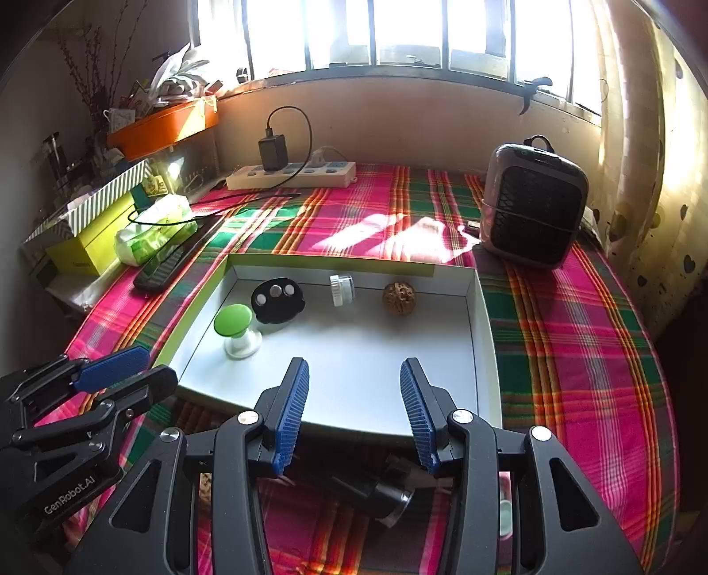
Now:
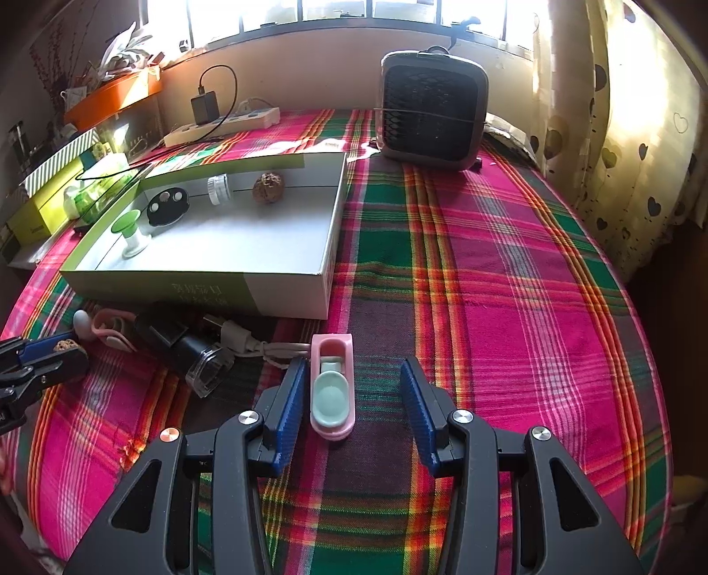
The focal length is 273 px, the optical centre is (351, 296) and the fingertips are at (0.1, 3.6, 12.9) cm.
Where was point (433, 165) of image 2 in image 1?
[529, 265]
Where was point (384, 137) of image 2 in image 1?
[491, 236]
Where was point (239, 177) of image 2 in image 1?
[360, 276]
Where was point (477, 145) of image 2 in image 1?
[569, 247]
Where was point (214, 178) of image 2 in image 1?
[338, 279]
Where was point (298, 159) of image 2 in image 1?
[427, 268]
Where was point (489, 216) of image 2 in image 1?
[577, 326]
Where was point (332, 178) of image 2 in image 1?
[458, 288]
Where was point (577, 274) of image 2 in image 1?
[634, 377]
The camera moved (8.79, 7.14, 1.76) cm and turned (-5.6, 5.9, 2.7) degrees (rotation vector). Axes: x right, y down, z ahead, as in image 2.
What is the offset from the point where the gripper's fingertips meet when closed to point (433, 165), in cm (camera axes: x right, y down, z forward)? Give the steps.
Same point in image 1: (529, 265)
Lens distortion: too large to triangulate
Estimated depth ≈ 26.3 cm
Right of the camera ≈ 8.9 cm
Down from the camera ≈ -14.3 cm
From the fingertips = (right, down, depth) - fingertips = (8.9, -14.3, 26.3) - (0.1, 3.6, 12.9) = (8.8, -17.9, 13.4) cm
Is that point where the fingertips would close? no
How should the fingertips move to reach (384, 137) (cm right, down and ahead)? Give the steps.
Same point in image 1: (491, 236)
Lens distortion: too large to triangulate
Estimated depth ≈ 25.9 cm
Right of the camera ≈ 3.5 cm
Down from the camera ≈ -17.3 cm
From the fingertips = (right, down, depth) - fingertips = (3.5, -17.3, 25.9) - (0.1, 3.6, 12.9) = (3.4, -20.9, 13.0) cm
Is that point where the fingertips would close? no
